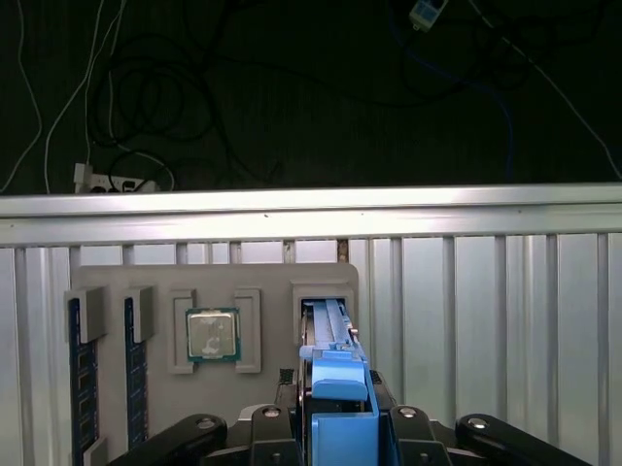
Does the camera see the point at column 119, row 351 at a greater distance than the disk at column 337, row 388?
Yes.
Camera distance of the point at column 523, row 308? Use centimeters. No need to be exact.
Approximately 29 centimeters.
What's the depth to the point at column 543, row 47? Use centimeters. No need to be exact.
Approximately 113 centimeters.
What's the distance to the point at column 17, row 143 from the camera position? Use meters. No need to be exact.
Approximately 1.12 meters.
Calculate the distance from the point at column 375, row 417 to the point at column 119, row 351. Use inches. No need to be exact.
Approximately 9 inches.
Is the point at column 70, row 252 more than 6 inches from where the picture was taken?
Yes.
